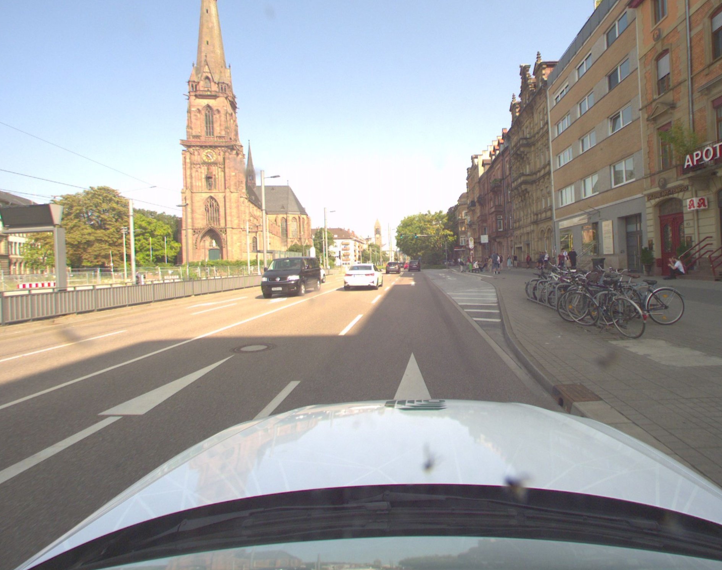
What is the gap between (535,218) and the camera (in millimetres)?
36374

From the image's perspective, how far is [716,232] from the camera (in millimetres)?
13909

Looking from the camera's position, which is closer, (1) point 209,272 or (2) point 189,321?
(2) point 189,321

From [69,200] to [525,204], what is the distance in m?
80.7

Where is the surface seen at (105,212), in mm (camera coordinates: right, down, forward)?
(-49380, -14391, 79545)

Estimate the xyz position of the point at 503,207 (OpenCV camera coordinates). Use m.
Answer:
(20.03, -10.66, 48.90)

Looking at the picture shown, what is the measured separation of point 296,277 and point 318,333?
1045 centimetres

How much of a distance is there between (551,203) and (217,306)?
29901 millimetres

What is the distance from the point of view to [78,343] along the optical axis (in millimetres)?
9045

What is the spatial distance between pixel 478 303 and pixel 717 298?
6731mm

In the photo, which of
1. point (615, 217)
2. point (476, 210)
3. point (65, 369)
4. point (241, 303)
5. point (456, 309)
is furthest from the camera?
point (476, 210)

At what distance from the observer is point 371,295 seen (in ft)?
55.6

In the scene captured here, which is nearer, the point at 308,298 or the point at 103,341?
the point at 103,341

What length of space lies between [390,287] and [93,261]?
7409 centimetres

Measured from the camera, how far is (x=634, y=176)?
20183 millimetres

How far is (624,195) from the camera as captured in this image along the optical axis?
67.1ft

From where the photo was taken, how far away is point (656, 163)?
1715cm

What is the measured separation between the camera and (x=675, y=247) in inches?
660

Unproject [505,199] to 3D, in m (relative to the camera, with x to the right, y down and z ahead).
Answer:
(19.95, -11.62, 47.74)

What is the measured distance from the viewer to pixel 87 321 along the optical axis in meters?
13.3

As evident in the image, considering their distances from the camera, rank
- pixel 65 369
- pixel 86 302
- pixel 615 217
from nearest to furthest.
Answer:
pixel 65 369, pixel 86 302, pixel 615 217

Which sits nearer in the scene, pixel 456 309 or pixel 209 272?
pixel 456 309

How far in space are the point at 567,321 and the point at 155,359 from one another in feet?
25.1
